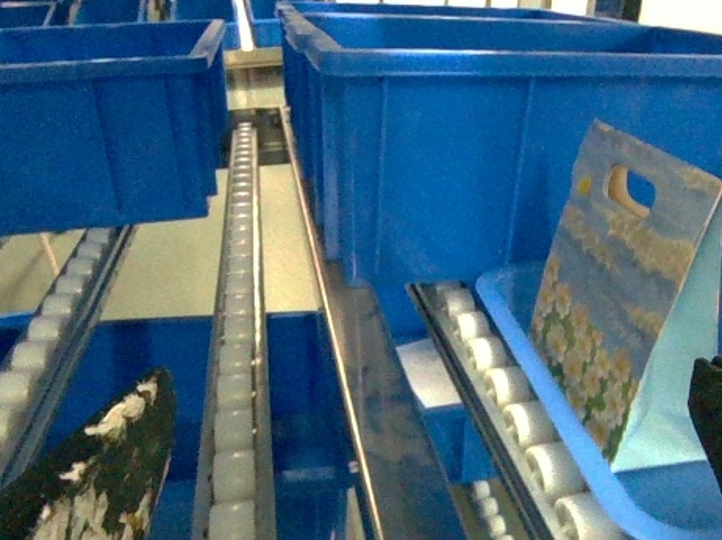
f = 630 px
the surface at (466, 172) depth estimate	0.44 m
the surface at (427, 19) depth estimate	0.72 m
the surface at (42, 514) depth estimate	0.07 m
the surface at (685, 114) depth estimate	0.45 m
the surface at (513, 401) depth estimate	0.39 m
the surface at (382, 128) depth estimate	0.41 m
